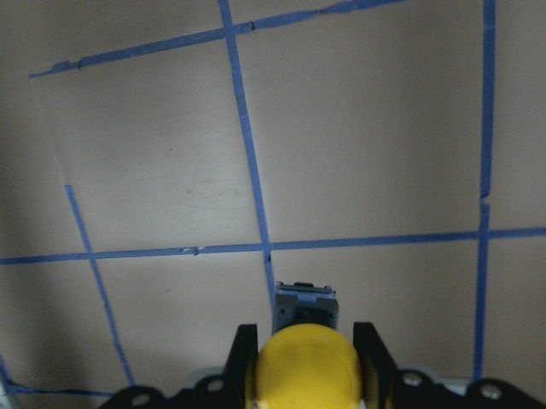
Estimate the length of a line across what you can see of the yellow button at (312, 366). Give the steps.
True size ≈ 3.6 cm
Endpoints: (257, 366), (359, 366)
Size in the image = 359 - 257 = 102 px
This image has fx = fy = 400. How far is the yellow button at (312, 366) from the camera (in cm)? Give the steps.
Distance = focal length × true size / size in the image = 400 × 3.6 / 102 = 14.1 cm
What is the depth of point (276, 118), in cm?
41.9
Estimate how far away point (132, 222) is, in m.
0.51
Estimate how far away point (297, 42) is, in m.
0.39
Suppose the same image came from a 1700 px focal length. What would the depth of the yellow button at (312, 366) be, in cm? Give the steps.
Distance = focal length × true size / size in the image = 1700 × 3.6 / 102 = 60.0 cm
